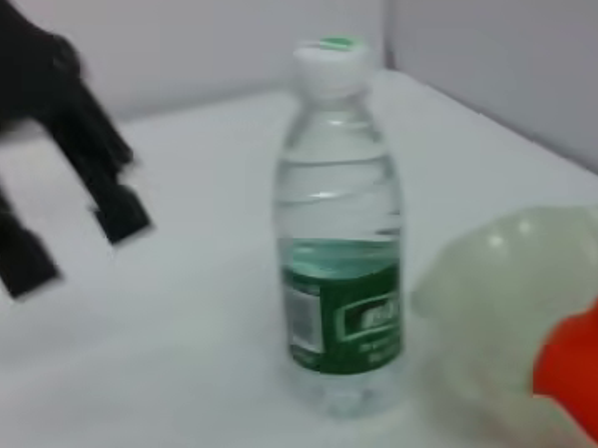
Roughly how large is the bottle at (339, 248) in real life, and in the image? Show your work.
Actual size ≈ 18.1 cm
Edge pixels: (337, 39), (341, 417)
Apparent size = √((341 - 337)² + (417 - 39)²) = 378 px
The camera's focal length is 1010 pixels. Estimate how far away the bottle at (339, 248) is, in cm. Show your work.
Distance = focal length · actual size / apparent size = 1010 · 18.1 / 378 = 48.4 cm
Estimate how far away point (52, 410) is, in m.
0.52
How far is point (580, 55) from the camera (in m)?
0.71
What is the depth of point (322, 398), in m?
0.49
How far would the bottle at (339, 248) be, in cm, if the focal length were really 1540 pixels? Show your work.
Distance = focal length · actual size / apparent size = 1540 · 18.1 / 378 = 73.7 cm
